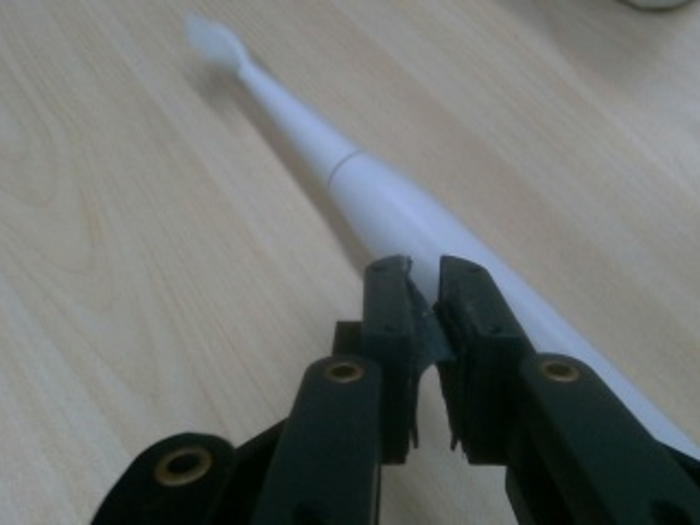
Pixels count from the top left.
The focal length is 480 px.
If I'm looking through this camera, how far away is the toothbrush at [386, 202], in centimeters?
12.4cm.

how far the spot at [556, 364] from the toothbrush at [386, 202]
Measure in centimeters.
6.7cm.

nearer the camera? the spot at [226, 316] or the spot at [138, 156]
The spot at [226, 316].

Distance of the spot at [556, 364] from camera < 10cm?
Yes.

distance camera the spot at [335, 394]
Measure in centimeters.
6.4cm.

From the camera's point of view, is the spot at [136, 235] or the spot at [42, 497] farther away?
The spot at [136, 235].

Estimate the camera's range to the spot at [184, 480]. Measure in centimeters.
5.5cm.

